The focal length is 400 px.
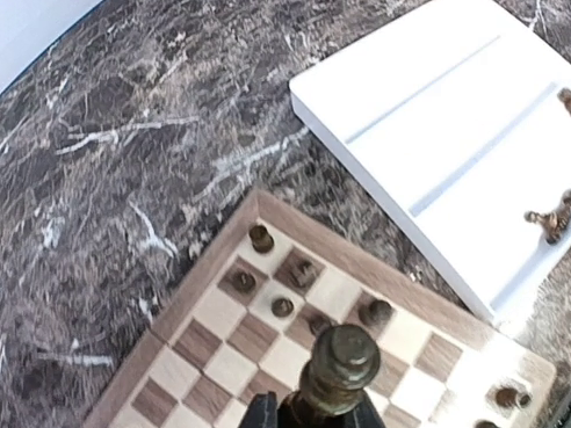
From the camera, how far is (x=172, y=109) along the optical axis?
386 millimetres

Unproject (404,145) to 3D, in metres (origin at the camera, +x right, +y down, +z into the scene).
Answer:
(0.107, -0.061, 0.344)

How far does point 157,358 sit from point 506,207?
0.32 m

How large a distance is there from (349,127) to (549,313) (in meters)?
0.25

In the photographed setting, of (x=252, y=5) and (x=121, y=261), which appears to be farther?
(x=252, y=5)

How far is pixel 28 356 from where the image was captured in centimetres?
31.1

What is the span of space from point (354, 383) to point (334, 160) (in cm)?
29.7

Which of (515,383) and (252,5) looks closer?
(515,383)

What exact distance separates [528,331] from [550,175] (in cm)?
14.9

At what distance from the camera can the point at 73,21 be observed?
1.579 ft

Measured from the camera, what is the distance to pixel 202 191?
1.152ft

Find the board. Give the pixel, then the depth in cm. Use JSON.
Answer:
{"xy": [334, 295], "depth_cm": 28.5}

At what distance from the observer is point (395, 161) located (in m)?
0.34

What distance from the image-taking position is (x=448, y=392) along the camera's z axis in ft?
0.82

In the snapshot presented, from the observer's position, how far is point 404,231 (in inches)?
12.52

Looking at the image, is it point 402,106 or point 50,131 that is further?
point 50,131

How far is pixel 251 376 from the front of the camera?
269 mm

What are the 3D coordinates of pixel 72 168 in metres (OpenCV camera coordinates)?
(-0.224, -0.045, 0.375)
